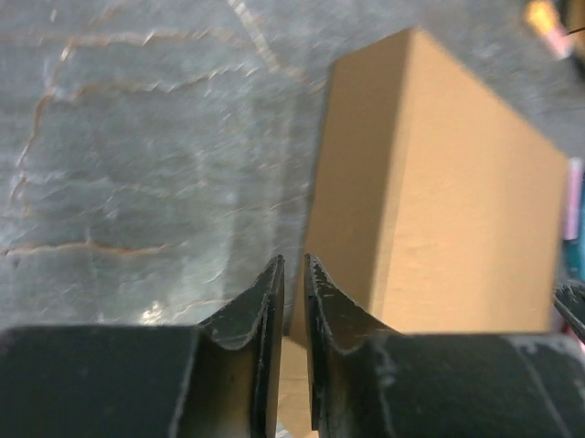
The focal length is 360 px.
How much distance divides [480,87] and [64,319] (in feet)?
0.844

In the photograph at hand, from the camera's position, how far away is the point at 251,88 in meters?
0.195

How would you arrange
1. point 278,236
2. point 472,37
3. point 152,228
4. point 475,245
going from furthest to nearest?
point 472,37 → point 475,245 → point 278,236 → point 152,228

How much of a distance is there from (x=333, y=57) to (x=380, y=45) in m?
0.039

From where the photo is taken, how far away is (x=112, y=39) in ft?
0.498

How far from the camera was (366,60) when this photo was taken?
0.672ft

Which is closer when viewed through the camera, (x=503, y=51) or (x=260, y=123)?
(x=260, y=123)

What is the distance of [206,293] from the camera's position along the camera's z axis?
18.6cm

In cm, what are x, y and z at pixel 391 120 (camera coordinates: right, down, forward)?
(4.8, -5.1, 18.4)

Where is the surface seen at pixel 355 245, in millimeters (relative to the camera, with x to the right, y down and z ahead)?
(30, 13, 189)

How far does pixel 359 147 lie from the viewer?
199 mm

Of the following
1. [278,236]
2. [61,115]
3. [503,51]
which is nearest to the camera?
[61,115]

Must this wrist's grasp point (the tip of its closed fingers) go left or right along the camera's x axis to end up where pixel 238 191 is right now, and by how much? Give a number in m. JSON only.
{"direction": "left", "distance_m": 0.030}

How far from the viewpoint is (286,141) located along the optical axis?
0.211 meters

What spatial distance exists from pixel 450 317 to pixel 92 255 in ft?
0.655

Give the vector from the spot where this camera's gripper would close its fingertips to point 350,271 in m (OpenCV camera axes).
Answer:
(0.029, 0.008, 0.039)

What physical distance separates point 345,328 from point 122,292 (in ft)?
0.401

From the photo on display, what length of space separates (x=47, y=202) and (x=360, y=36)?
0.212 meters

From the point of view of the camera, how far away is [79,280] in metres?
0.150

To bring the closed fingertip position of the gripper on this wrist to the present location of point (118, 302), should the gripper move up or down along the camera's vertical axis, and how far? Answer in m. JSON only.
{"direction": "down", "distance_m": 0.018}

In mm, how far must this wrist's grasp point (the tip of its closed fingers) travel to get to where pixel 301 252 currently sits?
74

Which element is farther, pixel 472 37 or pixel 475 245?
pixel 472 37

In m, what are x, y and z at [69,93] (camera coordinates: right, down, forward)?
(-0.092, -0.052, 0.144)

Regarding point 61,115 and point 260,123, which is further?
point 260,123

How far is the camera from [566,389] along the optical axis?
0.031 meters

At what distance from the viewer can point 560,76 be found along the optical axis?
0.481 metres

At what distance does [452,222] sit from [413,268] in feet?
0.144
